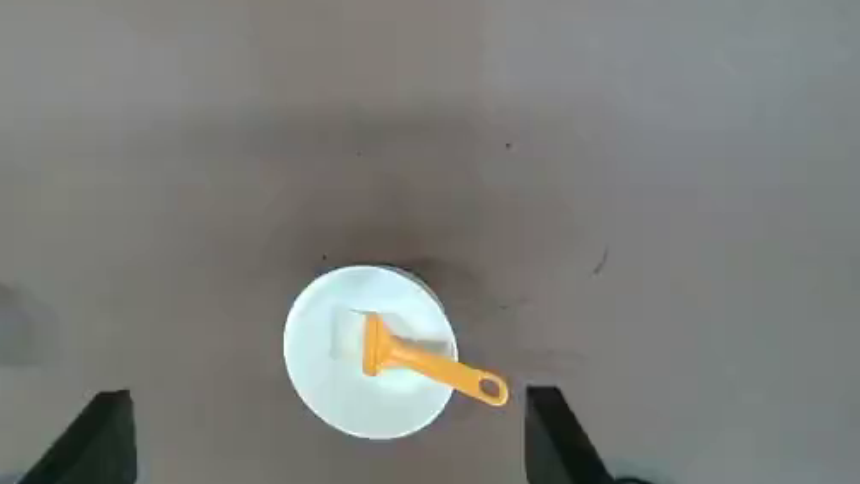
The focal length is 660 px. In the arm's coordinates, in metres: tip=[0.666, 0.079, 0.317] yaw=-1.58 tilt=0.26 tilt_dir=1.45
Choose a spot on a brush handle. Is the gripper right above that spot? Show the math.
Brush handle: at (462, 375)
Spot straight below the gripper: (476, 200)
Gap right in the image ~ -0.004 m
Gap up in the image ~ -0.105 m
Image right, in the arm's axes = (cos(yaw), sin(yaw)) = (cos(-1.58), sin(-1.58)) = (-0.009, -1.000)
Image up, in the arm's axes = (-sin(yaw), cos(yaw)) = (1.000, -0.009)
Move = gap right * image right + gap up * image up = -0.004 * (-0.009, -1.000) + (-0.105) * (1.000, -0.009) = (-0.105, 0.005) m
Target = tip + move = (0.666, 0.079) + (-0.105, 0.005) = (0.561, 0.084) m
Length of the move = sqrt((-0.105)**2 + 0.005**2) = 0.105 m
Lined up (within 0.02 m)? 0.105 >= 0.02, so no
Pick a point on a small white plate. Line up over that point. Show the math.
Small white plate: at (394, 404)
Spot straight below the gripper: (476, 200)
Gap right in the image ~ -0.054 m
Gap up in the image ~ -0.142 m
Image right, in the arm's axes = (cos(yaw), sin(yaw)) = (cos(-1.58), sin(-1.58)) = (-0.009, -1.000)
Image up, in the arm's axes = (-sin(yaw), cos(yaw)) = (1.000, -0.009)
Move = gap right * image right + gap up * image up = -0.054 * (-0.009, -1.000) + (-0.142) * (1.000, -0.009) = (-0.142, 0.055) m
Target = tip + move = (0.666, 0.079) + (-0.142, 0.055) = (0.524, 0.134) m
Length of the move = sqrt((-0.142)**2 + 0.055**2) = 0.152 m
Already lined up (within 0.02 m)? 0.152 >= 0.02, so no
